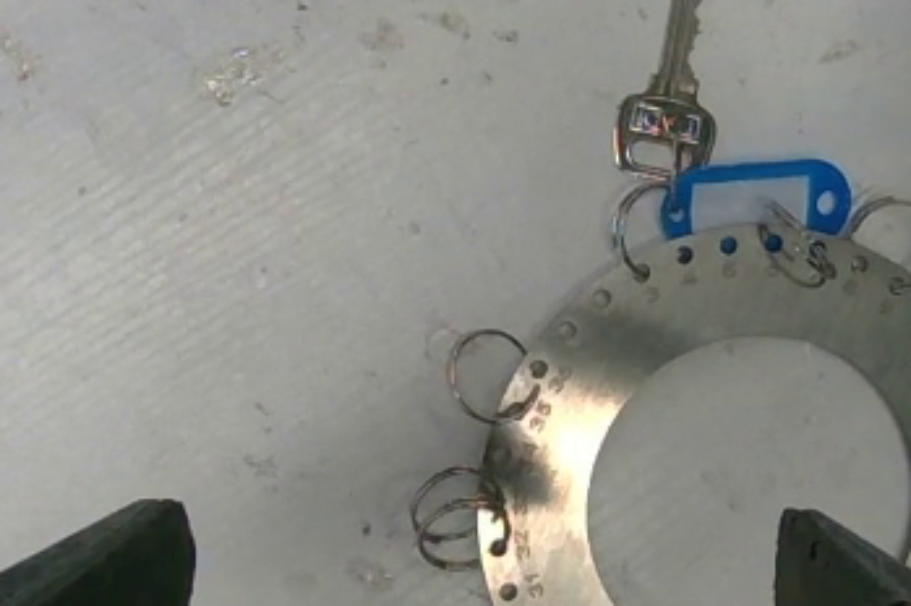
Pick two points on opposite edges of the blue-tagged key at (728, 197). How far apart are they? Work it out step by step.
Physical span ≈ 4.8 cm
Edges: (663, 199), (849, 196)
Apparent span = √((849 − 663)² + (199 − 196)²) = 186 px
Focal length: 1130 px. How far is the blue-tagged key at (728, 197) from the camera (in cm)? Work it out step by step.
Distance from the camera = focal length × physical span ÷ apparent span = 1130 × 4.8 ÷ 186 = 29.2 cm
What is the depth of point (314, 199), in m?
0.267
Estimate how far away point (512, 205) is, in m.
0.274
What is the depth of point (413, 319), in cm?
27.3
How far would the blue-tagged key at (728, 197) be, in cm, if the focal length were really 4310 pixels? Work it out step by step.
Distance from the camera = focal length × physical span ÷ apparent span = 4310 × 4.8 ÷ 186 = 111.2 cm
